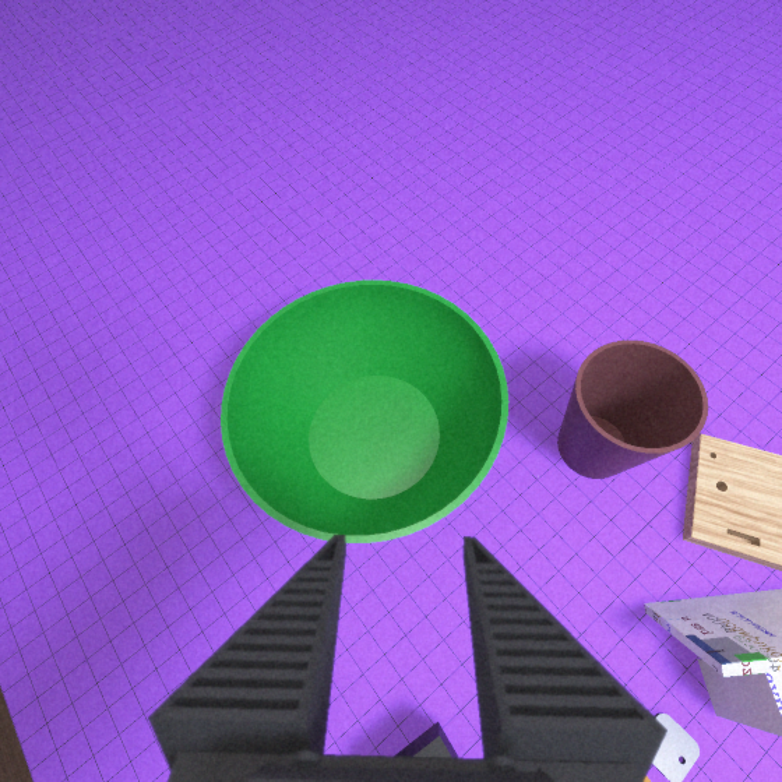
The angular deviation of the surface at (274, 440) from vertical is 32 degrees.
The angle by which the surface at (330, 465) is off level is 0 degrees.
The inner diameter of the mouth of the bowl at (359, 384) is 18.7 centimeters.
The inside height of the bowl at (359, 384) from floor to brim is 7.5 centimeters.
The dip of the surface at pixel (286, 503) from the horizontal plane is 67 degrees.
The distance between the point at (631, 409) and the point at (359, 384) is 21.5 centimeters.
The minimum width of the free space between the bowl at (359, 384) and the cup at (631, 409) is 4.0 centimeters.
